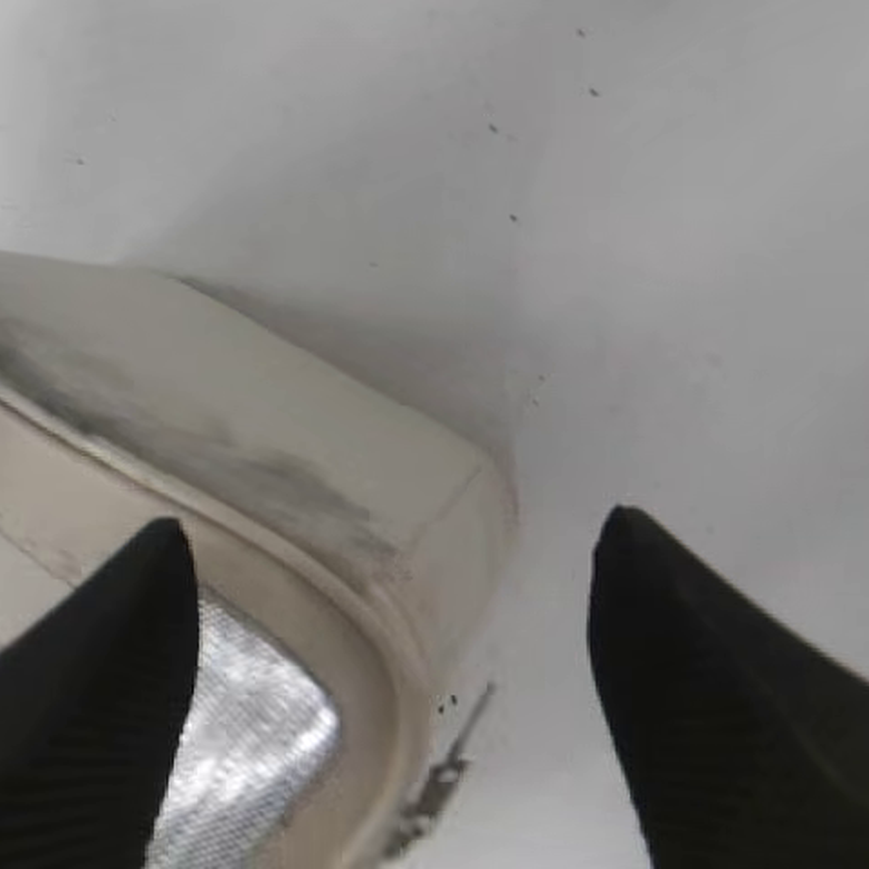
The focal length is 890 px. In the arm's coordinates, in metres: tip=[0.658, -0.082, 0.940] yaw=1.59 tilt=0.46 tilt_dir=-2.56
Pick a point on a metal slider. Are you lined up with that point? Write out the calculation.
Metal slider: at (437, 788)
Going straight down, the gripper lands at: (517, 463)
Gap right in the picture ≈ -0.026 m
Gap up in the picture ≈ -0.107 m
Picture right, in the arm's axes = (cos(yaw), sin(yaw)) = (cos(1.59), sin(1.59)) = (-0.019, 1.000)
Picture up, in the arm's axes = (-sin(yaw), cos(yaw)) = (-1.000, -0.019)
Move = gap right × picture right + gap up × picture up = -0.026 × (-0.019, 1.000) + (-0.107) × (-1.000, -0.019) = (0.107, -0.024) m
New position = tip + move = (0.658, -0.082) + (0.107, -0.024) = (0.765, -0.106) m
Length of the move = √(0.107² + (-0.024)²) = 0.110 m
Lined up (within 0.02 m)? 0.110 ≥ 0.02, so no
